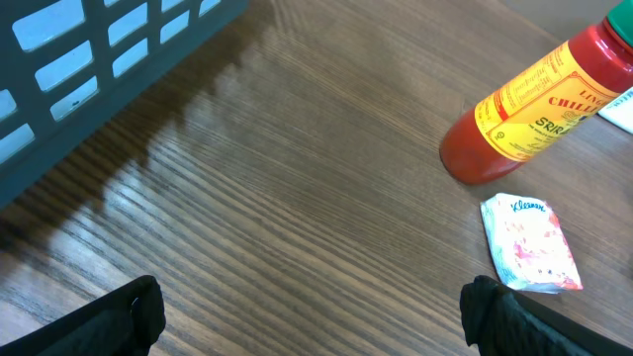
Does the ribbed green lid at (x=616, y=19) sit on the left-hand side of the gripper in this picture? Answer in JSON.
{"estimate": false}

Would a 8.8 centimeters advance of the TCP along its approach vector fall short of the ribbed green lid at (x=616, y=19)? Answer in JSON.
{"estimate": true}

